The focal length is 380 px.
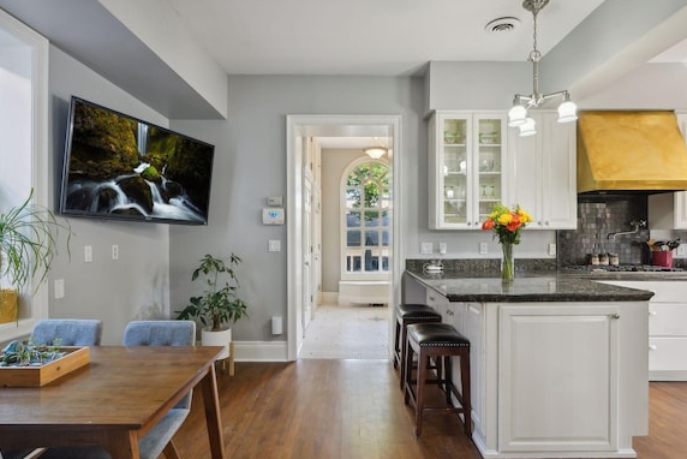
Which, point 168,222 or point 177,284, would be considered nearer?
point 168,222

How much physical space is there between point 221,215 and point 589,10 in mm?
3346

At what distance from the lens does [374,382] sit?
314 centimetres

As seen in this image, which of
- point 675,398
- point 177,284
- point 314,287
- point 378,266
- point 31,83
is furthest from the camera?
point 378,266

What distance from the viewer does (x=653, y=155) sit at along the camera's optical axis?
3.20m

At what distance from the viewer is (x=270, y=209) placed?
3.67 m

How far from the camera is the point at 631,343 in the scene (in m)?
2.06

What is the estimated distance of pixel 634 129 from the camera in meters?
3.29

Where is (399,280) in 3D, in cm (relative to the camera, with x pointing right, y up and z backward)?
(53, -49, -364)

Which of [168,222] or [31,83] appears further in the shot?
[168,222]

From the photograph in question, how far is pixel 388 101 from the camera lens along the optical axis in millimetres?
3686

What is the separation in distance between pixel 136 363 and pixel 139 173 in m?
1.64

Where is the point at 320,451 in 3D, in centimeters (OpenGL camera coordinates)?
(-13, -127, -220)

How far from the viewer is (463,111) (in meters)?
3.42

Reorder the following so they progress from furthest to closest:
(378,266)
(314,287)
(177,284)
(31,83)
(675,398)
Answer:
(378,266), (314,287), (177,284), (675,398), (31,83)

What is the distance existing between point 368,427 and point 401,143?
2445 millimetres

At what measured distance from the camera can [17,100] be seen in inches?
82.1

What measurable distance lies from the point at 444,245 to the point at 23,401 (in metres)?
3.17

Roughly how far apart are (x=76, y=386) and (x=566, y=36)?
12.2 feet

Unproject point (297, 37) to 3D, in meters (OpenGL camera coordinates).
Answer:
(-0.36, 1.49, -3.01)

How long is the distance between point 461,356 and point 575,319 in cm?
65

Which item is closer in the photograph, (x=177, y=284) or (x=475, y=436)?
(x=475, y=436)

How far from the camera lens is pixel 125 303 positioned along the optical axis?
2.99m
